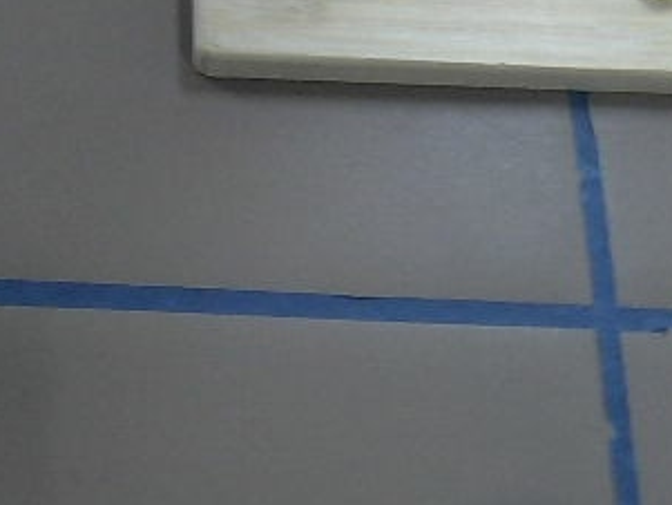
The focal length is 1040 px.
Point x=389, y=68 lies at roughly 41 cm from the camera.
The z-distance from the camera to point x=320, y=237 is 40 cm.
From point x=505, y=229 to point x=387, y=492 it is 11 cm.
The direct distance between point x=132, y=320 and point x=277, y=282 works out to 6 cm.
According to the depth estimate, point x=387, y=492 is 37 cm from the camera.
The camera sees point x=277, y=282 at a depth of 39 cm.
